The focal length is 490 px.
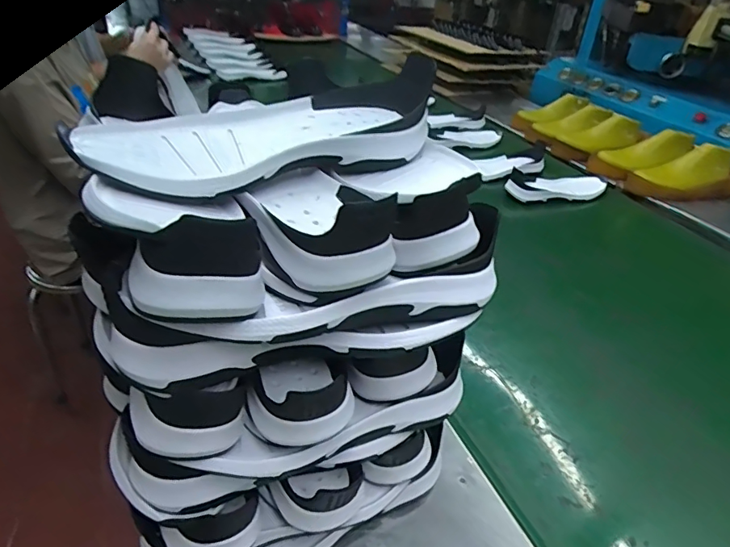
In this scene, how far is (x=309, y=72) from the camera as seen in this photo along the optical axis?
0.494 m

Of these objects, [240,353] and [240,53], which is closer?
[240,353]

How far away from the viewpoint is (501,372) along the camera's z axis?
0.673 m

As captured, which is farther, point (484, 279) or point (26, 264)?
point (26, 264)

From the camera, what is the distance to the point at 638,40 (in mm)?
1950

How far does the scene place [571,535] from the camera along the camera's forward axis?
1.617ft

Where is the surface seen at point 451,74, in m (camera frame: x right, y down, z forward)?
(0.307, -0.703, 1.730)

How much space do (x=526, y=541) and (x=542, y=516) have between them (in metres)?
0.046

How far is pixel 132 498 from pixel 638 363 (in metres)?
0.712

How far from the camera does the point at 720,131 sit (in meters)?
1.766

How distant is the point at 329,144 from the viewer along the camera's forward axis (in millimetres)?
365

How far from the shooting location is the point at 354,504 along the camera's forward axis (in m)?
0.430

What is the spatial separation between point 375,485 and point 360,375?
118 mm

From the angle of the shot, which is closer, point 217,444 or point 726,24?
point 217,444

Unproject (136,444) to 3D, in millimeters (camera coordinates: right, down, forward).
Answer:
(-155, 116, 332)

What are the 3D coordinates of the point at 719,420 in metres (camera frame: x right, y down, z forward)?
(0.497, 0.207, 0.686)

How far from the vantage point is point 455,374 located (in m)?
0.425

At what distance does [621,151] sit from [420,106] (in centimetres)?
110.8

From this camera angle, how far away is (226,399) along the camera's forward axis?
31.2 cm

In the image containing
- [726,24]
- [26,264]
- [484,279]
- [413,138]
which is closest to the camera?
[484,279]

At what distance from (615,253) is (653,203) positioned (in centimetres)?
16.2

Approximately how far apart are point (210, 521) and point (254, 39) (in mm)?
2232

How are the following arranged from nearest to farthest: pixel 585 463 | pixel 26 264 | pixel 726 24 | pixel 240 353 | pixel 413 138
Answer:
pixel 240 353
pixel 413 138
pixel 585 463
pixel 26 264
pixel 726 24
